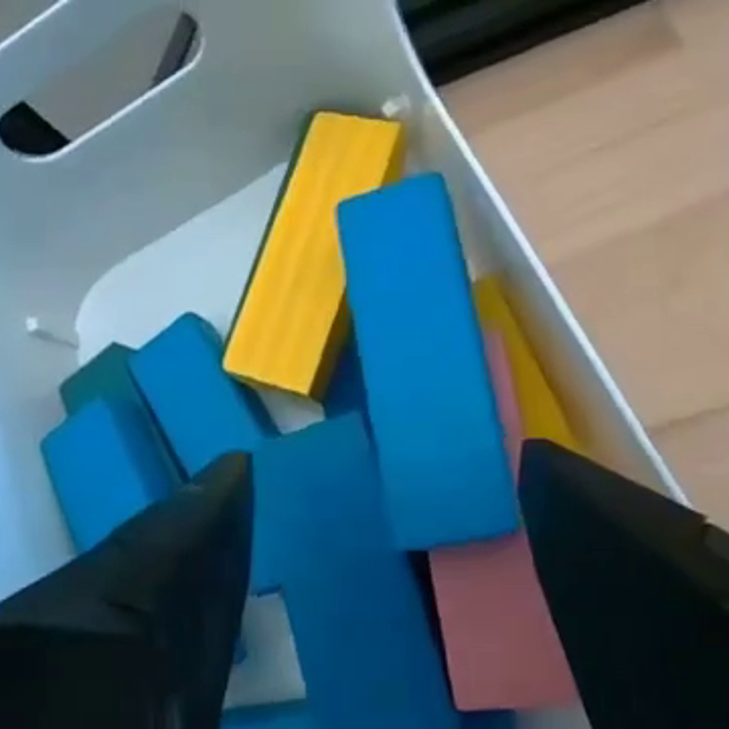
<question>What's the grasp width for the thin blue block near (434, 418)?
a. 25 millimeters b. 14 millimeters c. 42 millimeters d. 72 millimeters</question>
<answer>a</answer>
<question>Estimate the true distance between the yellow block near (290, 333) and the thin blue block near (434, 418).
a. 84 millimeters b. 47 millimeters</question>
<answer>b</answer>
